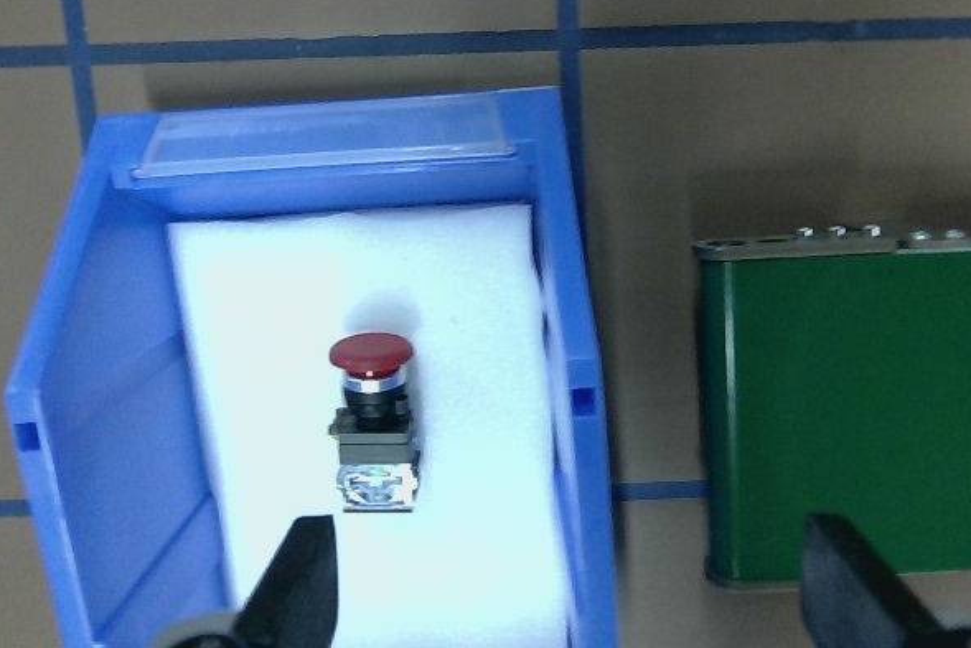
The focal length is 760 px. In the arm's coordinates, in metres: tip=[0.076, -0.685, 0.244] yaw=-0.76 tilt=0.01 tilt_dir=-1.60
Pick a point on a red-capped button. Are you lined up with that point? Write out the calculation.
Red-capped button: at (371, 355)
Spot straight below the gripper: (543, 326)
Gap right in the picture ≈ -0.079 m
Gap up in the picture ≈ -0.009 m
Picture right, in the arm's axes = (cos(yaw), sin(yaw)) = (cos(-0.76), sin(-0.76)) = (0.725, -0.689)
Picture up, in the arm's axes = (-sin(yaw), cos(yaw)) = (0.689, 0.725)
Move = gap right × picture right + gap up × picture up = -0.079 × (0.725, -0.689) + (-0.009) × (0.689, 0.725) = (-0.063, 0.048) m
New position = tip + move = (0.076, -0.685) + (-0.063, 0.048) = (0.013, -0.637) m
Distance to move = √((-0.063)² + 0.048²) = 0.079 m
Lined up (within 0.02 m)? 0.079 ≥ 0.02, so no
